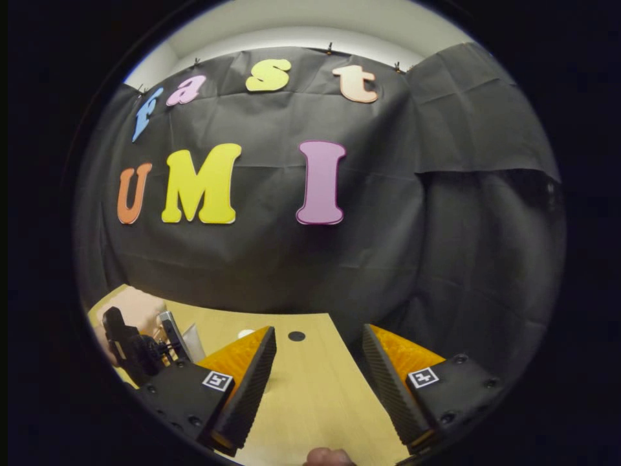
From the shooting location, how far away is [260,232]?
0.70m

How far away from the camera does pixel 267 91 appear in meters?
0.68

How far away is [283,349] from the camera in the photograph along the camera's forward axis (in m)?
0.50

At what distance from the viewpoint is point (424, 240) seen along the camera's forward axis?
33.49 inches

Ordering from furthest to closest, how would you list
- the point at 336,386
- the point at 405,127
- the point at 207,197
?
the point at 405,127, the point at 207,197, the point at 336,386

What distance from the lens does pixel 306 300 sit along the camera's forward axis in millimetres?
767

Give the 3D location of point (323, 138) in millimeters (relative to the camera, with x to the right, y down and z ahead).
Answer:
(46, -426, 724)

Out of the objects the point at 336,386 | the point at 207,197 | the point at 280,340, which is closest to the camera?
the point at 336,386

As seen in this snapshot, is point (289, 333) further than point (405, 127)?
No

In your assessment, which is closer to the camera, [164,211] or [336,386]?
[336,386]

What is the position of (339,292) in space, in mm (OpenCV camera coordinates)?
(119, 279, 790)

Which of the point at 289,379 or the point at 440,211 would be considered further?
the point at 440,211

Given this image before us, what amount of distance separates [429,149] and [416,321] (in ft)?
3.19

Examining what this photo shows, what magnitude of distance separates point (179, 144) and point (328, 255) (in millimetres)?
836

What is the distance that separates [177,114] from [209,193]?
549 millimetres

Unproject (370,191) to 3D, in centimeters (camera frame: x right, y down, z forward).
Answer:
(24.7, -19.3, 78.8)

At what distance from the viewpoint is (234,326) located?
60.2 cm

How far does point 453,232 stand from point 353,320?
618mm

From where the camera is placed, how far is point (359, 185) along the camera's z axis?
0.77 m

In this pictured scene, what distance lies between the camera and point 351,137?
0.73m

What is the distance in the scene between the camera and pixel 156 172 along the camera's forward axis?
0.65 meters

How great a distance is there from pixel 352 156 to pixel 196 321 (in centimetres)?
93.2

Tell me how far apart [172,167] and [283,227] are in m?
0.56
